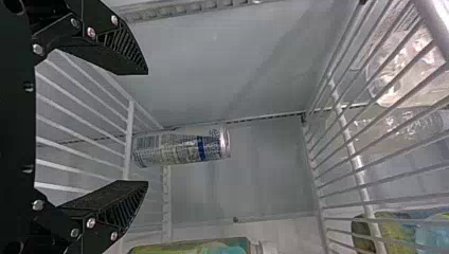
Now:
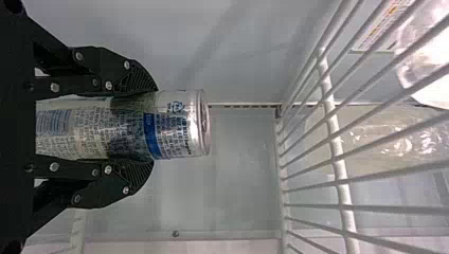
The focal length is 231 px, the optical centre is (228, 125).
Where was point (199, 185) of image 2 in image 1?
[249, 181]
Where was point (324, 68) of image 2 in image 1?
[332, 86]
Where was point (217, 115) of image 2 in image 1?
[257, 126]
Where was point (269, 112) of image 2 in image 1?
[296, 119]
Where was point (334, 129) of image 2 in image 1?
[343, 125]
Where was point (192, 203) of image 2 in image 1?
[245, 195]
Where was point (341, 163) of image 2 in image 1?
[350, 146]
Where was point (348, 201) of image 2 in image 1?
[358, 168]
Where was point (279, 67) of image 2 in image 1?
[300, 86]
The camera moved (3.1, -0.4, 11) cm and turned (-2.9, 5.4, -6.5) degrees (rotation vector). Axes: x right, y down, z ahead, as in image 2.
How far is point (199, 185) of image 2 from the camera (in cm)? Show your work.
In image 1: (249, 181)
Lens distortion: small
With the camera's turn undone = (249, 181) rotated by (2.9, -5.4, 6.5) degrees = (221, 169)
Disparity in x = 221 - 199 = 22 px
Pixels from centre = 221 - 228 = -7 px
Depth = (focal length * move right - pixels from centre * move ahead) / disparity = (231 * 3.1 - (-7) * 11) / 22 = (716.1 - (-77)) / 22 = 793.1 / 22 = 36.1 cm
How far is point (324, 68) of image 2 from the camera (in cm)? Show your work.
In image 1: (332, 86)
Lens distortion: small
With the camera's turn undone = (332, 86) rotated by (2.9, -5.4, 6.5) degrees = (312, 86)
Disparity in y = 86 - 68 = 18 px
Pixels from centre = 86 - 125 = -39 px
Depth = (focal length * move down - pixels from centre * move ahead) / disparity = (231 * (-0.4) - (-39) * 11) / 18 = (-92.4 - (-429)) / 18 = 336.6 / 18 = 18.7 cm
